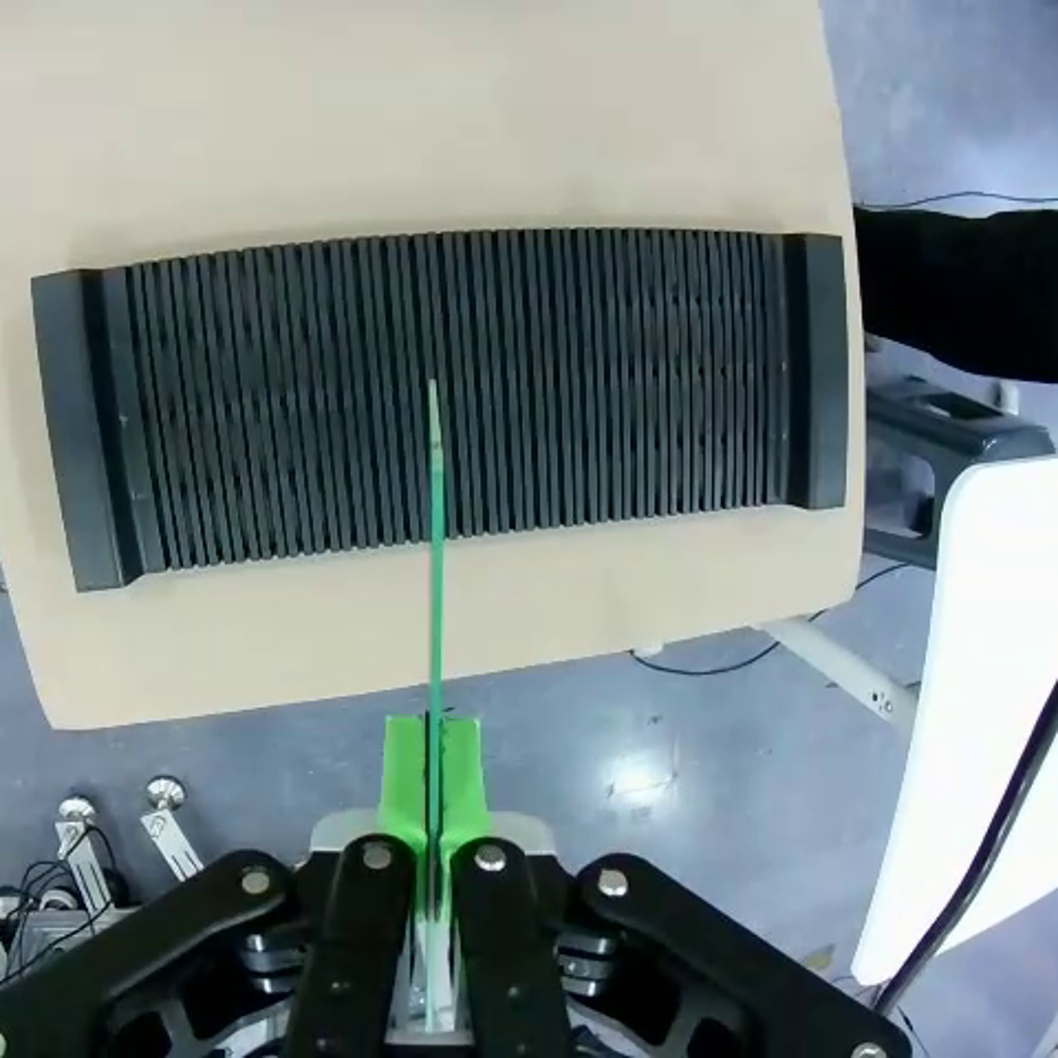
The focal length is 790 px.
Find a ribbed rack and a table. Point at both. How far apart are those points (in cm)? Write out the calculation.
Ribbed rack: pixel (267, 422), depth: about 43.3 cm
Table: pixel (378, 133), depth: about 41.8 cm
Gap across the image: about 18.2 cm
Depth gap = 43.3 - 41.8 = 1.5 cm
Distance = sqrt(gap across the image^2 + depth gap^2) = sqrt(18.2^2 + 1.5^2) = 18.3 cm
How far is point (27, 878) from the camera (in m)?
1.507
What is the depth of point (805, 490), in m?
0.470
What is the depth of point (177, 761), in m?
1.486
